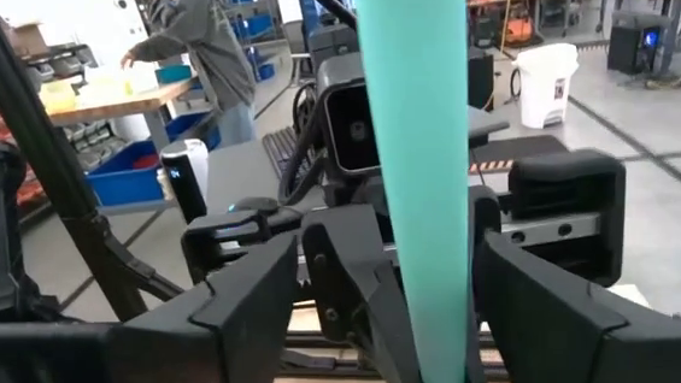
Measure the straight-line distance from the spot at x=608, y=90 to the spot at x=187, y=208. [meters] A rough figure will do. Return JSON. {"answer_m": 4.1}
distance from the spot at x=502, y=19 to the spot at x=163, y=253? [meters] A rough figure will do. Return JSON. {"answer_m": 4.9}
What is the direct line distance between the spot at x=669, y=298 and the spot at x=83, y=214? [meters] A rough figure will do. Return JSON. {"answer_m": 2.1}
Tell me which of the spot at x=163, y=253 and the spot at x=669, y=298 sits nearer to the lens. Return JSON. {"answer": "spot at x=669, y=298"}
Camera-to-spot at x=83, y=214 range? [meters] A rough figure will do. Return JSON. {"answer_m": 0.5}
